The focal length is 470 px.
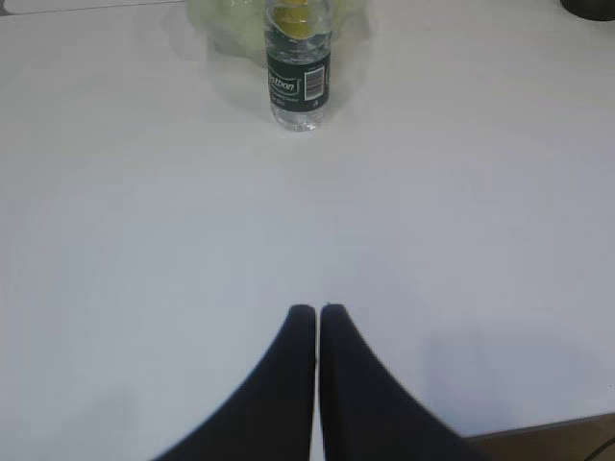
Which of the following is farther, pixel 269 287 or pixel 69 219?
pixel 69 219

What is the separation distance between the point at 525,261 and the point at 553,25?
14.63 inches

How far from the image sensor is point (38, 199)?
1.398 feet

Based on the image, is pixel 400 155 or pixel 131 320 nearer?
pixel 131 320

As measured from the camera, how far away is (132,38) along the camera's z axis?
0.578m

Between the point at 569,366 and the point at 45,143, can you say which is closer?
the point at 569,366

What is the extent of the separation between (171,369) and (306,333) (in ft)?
0.872

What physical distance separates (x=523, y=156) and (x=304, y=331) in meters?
0.424

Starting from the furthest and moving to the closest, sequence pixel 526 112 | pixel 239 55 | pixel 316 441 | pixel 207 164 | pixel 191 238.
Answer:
pixel 239 55 → pixel 526 112 → pixel 207 164 → pixel 191 238 → pixel 316 441

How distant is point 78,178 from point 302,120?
21.6 centimetres

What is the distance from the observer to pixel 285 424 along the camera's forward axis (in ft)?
0.228

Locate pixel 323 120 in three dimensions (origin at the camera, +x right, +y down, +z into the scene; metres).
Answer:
(0.015, -0.097, 0.485)

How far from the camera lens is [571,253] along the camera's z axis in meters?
0.394

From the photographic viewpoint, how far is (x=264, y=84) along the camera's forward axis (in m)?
0.525

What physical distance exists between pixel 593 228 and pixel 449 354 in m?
0.183

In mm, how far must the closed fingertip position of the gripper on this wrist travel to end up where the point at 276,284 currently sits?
255

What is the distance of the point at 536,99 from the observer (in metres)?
0.511

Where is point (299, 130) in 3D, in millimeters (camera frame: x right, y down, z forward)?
(-9, -86, 474)

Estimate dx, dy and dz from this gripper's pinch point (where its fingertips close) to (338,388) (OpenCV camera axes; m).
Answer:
(0.003, -0.002, -0.040)

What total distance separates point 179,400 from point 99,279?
0.122 meters

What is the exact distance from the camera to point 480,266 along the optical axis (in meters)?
0.384

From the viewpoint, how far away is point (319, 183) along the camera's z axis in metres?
0.437

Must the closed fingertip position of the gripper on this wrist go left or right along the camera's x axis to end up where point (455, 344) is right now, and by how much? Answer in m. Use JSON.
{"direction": "right", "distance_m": 0.105}

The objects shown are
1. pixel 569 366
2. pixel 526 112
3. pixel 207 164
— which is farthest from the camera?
pixel 526 112

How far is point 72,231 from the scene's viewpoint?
15.92 inches

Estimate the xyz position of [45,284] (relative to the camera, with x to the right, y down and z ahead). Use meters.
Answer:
(-0.206, 0.055, 0.374)

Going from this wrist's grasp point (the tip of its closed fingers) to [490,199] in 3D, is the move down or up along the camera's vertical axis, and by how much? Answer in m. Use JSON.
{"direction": "up", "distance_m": 0.046}
